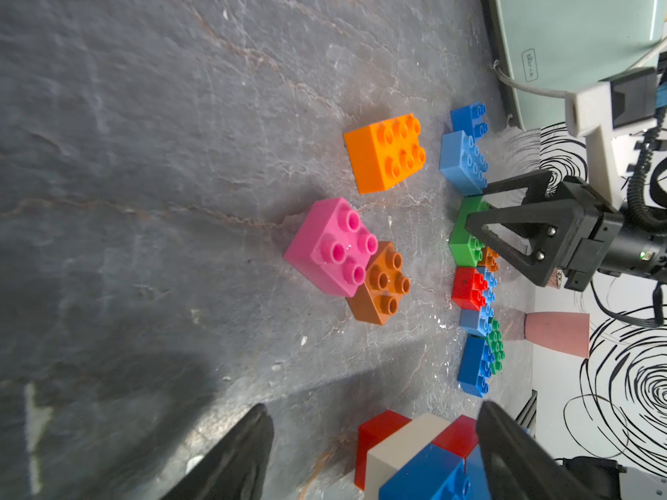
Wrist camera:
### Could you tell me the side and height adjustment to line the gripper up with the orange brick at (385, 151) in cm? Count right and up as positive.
[0.7, 6.6]

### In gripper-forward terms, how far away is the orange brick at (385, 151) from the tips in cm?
9.5

